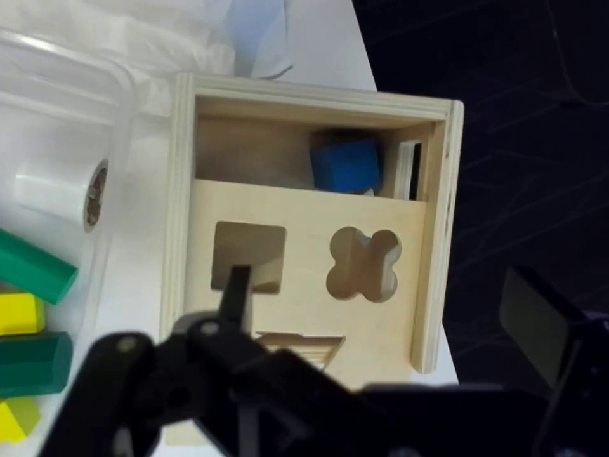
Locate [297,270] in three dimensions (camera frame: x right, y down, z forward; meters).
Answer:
(-0.004, 0.021, 0.231)

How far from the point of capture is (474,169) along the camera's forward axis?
3.965 ft

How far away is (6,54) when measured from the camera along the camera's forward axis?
0.914 feet

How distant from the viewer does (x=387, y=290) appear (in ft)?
0.82

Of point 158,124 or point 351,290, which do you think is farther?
point 158,124

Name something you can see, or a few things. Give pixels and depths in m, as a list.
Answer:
- blue block (346,165): 0.292 m

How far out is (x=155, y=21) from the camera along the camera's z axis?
0.951 feet

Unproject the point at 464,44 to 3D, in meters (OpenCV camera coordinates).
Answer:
(0.390, -0.449, 1.154)

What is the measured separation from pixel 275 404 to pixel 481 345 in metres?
1.32

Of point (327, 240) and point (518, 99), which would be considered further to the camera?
point (518, 99)

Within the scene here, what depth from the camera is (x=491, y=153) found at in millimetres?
1211

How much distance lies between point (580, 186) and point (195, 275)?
134.0cm

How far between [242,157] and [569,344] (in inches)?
9.88

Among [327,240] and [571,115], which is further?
[571,115]

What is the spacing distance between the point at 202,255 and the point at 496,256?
1.19 metres

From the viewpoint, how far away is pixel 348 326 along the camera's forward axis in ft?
0.79

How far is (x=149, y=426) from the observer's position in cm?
10.9

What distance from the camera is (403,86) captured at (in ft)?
3.73
